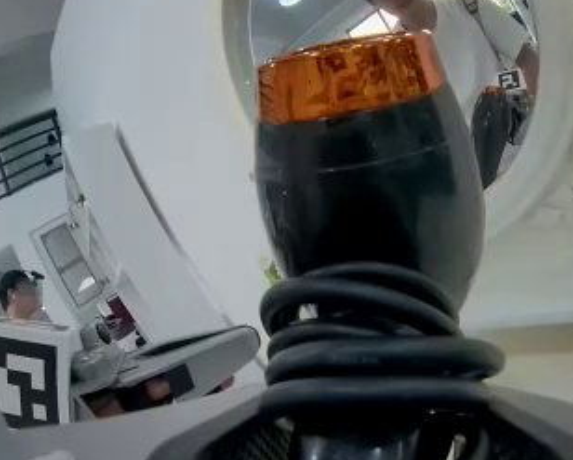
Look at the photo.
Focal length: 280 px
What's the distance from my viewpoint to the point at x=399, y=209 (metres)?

That's 0.075m.

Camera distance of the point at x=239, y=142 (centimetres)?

The camera is 56.1cm from the point at x=239, y=142.

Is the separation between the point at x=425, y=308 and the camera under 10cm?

Yep

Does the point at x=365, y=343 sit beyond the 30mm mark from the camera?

Yep

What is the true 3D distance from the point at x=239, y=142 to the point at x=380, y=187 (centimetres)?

Around 52.6cm, point to point.

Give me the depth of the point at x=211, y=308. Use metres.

1.347m from the camera.

